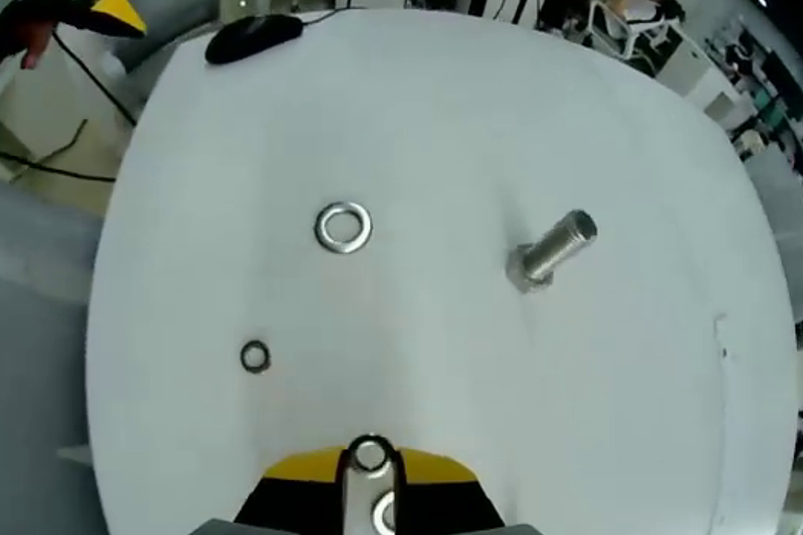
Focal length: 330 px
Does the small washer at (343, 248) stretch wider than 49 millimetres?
Nope.
